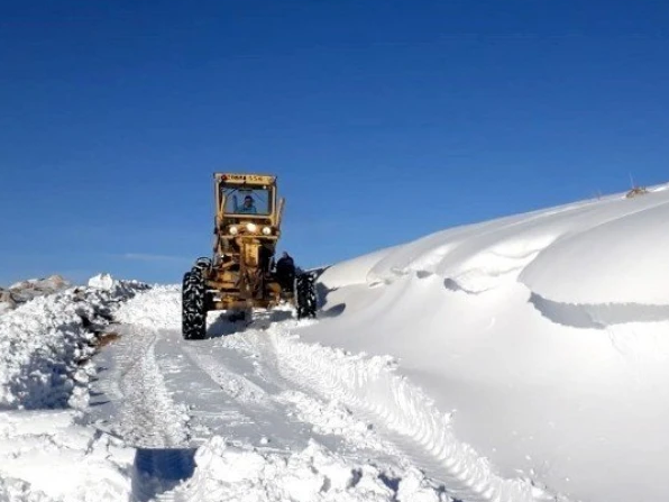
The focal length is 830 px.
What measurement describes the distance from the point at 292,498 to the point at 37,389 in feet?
18.4

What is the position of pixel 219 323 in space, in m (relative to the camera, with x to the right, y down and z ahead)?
(-2.67, 1.72, 19.91)

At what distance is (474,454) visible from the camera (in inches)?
265

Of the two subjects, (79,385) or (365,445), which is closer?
(365,445)

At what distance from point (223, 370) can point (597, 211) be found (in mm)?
6622

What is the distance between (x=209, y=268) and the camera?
1741cm

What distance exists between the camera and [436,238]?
21033 millimetres

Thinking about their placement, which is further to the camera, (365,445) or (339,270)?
(339,270)

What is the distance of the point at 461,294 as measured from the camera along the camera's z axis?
12.6 metres

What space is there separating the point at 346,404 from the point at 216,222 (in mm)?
9745

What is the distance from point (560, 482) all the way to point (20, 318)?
1386cm

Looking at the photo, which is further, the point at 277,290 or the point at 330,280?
the point at 330,280

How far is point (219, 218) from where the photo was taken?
1850cm

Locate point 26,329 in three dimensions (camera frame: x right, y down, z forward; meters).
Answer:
(-5.35, 1.38, 15.22)

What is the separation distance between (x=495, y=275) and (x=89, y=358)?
6.61m

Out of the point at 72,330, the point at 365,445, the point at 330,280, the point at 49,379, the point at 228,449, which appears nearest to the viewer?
the point at 228,449

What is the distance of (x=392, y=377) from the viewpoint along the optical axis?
9991 mm

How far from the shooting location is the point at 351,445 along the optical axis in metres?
7.51

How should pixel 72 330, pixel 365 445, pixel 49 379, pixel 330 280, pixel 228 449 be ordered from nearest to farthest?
pixel 228 449, pixel 365 445, pixel 49 379, pixel 72 330, pixel 330 280

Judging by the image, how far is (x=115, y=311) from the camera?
23273 millimetres

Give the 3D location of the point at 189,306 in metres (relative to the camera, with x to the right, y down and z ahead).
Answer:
(-2.79, 1.07, 16.52)

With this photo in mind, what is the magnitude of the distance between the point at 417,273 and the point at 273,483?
36.0 feet

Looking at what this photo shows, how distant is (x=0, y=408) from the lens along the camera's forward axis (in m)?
8.18
